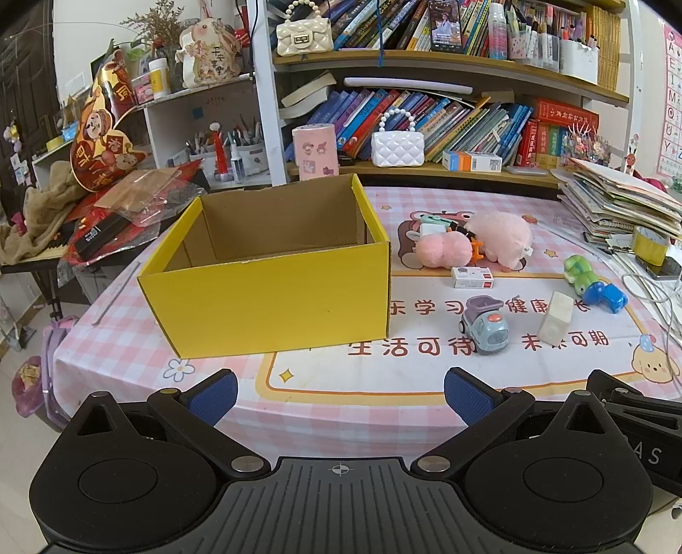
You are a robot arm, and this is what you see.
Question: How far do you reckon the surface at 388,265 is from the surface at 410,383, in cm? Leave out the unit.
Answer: 11.6

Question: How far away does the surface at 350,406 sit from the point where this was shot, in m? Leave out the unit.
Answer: 0.281

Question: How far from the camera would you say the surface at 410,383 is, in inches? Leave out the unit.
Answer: 11.7

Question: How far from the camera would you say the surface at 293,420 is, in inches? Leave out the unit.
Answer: 10.9

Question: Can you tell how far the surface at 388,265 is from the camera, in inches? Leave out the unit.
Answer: 11.2

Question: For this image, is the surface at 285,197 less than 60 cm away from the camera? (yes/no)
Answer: yes

